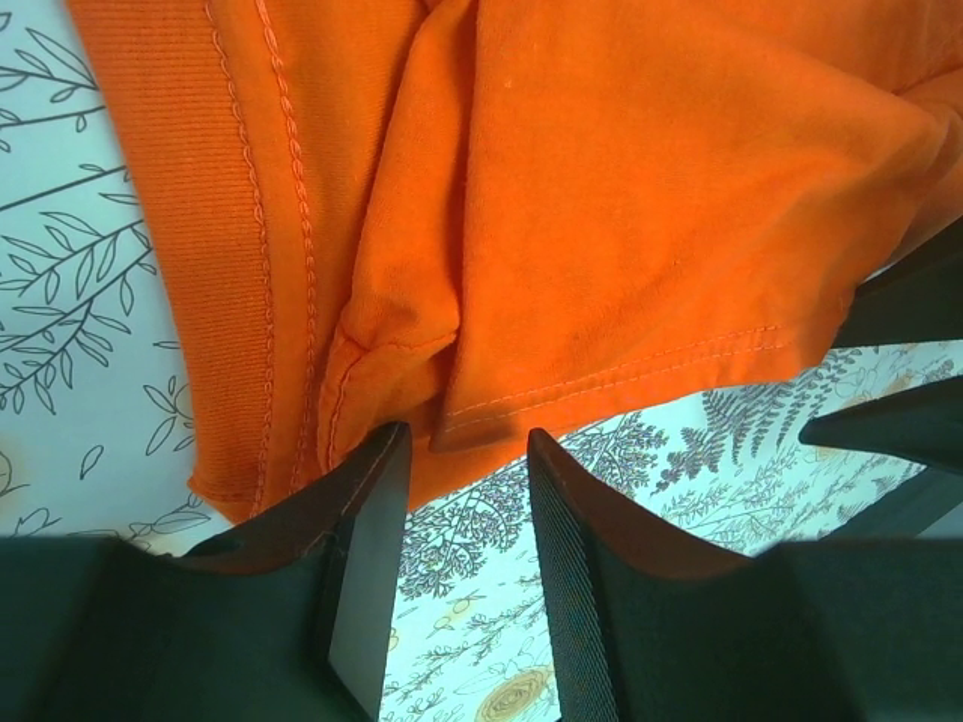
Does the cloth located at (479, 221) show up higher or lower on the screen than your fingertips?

Higher.

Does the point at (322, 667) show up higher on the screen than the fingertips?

No.

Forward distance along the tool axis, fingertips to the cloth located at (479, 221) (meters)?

0.015 m.

